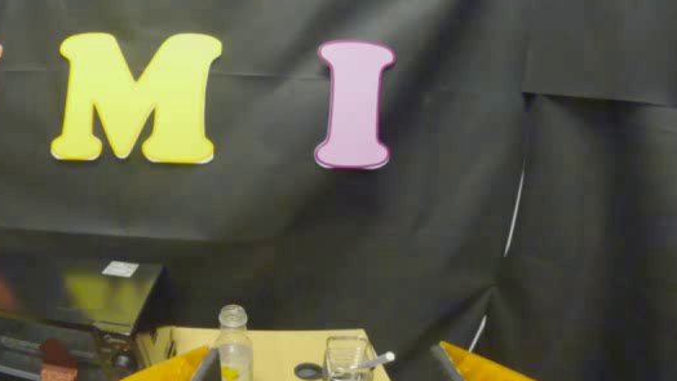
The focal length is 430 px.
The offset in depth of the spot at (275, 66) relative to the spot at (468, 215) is -13.5 cm.
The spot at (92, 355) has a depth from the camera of 50.6 cm.
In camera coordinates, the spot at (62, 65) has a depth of 67.8 cm.
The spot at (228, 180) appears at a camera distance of 81.3 cm.
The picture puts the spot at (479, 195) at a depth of 92.6 cm.
